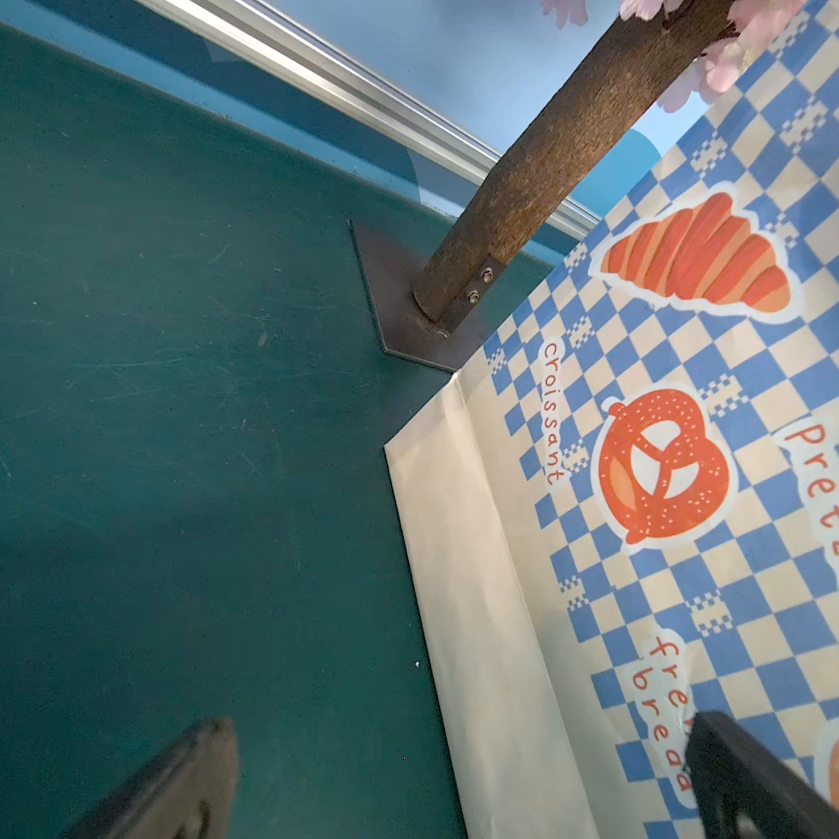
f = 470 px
> Tell me the end-effector-frame translation to the flat metal plate @ x=391, y=304. Report lengths in centimeters. Tell me briefly.
The fingertips need to go 5.7 cm left, 1.3 cm up and 32.0 cm forward.
